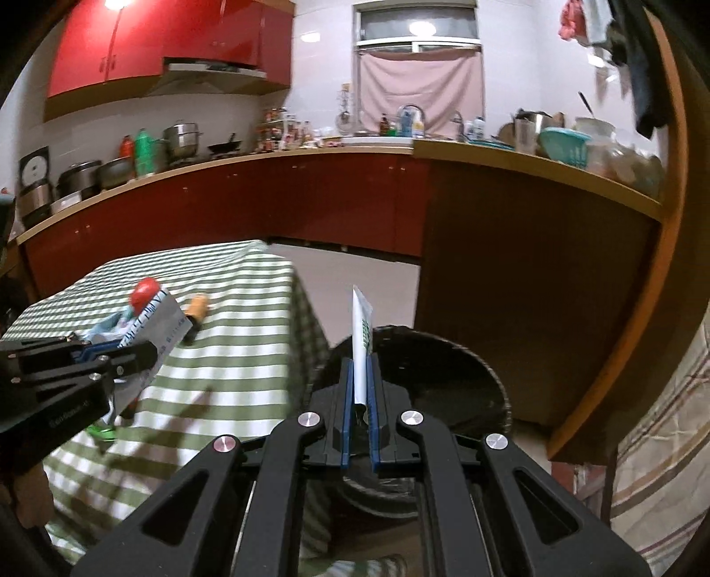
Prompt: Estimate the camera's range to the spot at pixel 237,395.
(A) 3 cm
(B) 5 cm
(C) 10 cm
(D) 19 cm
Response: D

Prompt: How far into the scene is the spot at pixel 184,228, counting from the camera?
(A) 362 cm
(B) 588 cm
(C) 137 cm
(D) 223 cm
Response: C

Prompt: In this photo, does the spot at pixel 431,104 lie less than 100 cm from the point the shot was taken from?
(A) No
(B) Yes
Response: A

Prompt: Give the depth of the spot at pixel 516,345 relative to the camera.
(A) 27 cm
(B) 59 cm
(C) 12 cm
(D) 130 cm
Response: B

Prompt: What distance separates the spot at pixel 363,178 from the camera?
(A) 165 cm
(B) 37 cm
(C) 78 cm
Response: A

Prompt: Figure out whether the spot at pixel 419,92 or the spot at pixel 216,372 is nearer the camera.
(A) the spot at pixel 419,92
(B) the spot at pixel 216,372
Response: B

